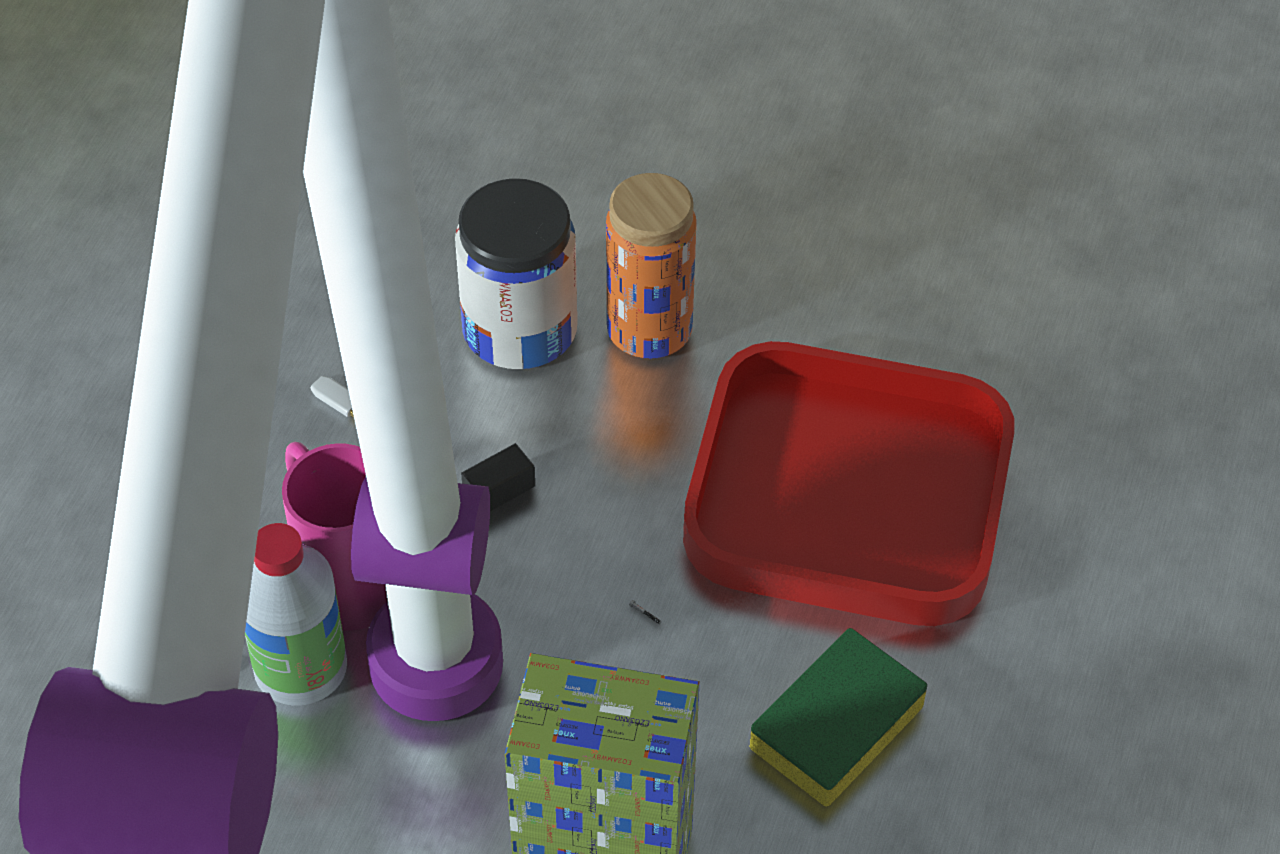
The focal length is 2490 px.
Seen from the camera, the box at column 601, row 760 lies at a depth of 4.4ft.
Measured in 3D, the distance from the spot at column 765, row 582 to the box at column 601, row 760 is 1.0ft.
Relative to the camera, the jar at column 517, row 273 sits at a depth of 5.4ft.
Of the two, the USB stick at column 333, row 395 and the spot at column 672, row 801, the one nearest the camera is the spot at column 672, row 801.
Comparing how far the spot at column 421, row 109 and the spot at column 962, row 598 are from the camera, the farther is the spot at column 421, row 109.
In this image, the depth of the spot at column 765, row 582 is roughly 5.3ft.
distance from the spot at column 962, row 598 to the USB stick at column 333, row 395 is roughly 1.5ft
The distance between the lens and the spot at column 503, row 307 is 5.5ft.
